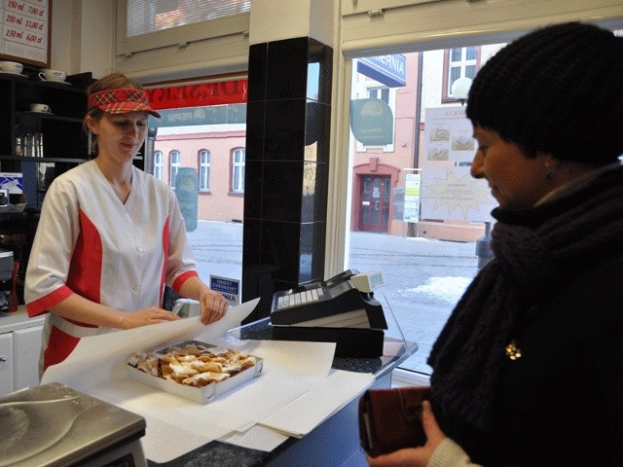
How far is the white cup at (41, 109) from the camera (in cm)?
314.1
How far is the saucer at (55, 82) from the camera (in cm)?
319.1
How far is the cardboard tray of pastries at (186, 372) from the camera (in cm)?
121.8
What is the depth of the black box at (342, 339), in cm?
149.0
